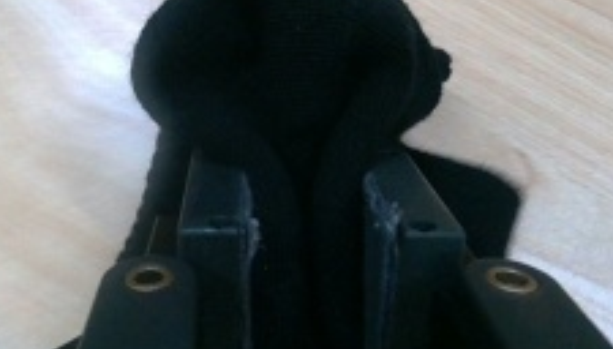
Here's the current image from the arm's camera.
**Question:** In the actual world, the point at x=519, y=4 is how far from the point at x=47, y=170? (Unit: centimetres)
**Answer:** About 11.8 centimetres

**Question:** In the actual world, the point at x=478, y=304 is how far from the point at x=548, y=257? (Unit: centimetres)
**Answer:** About 6.6 centimetres

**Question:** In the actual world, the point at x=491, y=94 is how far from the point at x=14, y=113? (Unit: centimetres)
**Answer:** About 10.7 centimetres

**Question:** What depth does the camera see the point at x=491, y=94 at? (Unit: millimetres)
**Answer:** About 140 millimetres

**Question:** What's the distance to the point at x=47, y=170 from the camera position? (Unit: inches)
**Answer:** About 4.7 inches

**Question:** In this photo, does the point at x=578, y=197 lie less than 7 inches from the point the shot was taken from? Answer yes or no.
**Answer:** Yes

